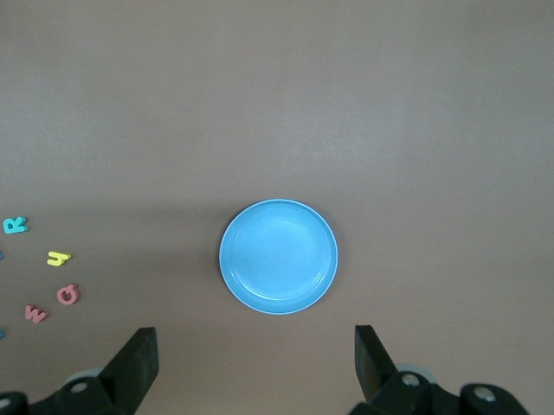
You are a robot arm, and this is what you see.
How far is point x=463, y=393 from where the picture was taken?
Options: 1.4 cm | 5.1 cm | 2.7 cm | 9.7 cm
Answer: 9.7 cm
How far is point x=146, y=224 from where the picture was taken?
Options: 57.2 cm | 37.9 cm
Answer: 57.2 cm
How far do you reckon point x=309, y=277 is from point x=146, y=224?
Options: 29.4 cm | 17.9 cm
Answer: 29.4 cm
Depth of point x=209, y=80 from the viewer?
Options: 31.7 cm | 54.5 cm
Answer: 54.5 cm
Which is further off, point x=106, y=400 or point x=205, y=393?
Options: point x=205, y=393 | point x=106, y=400
Answer: point x=205, y=393
What distance is point x=309, y=277 from the camera at?
Options: 58.0 cm | 124.4 cm
Answer: 58.0 cm
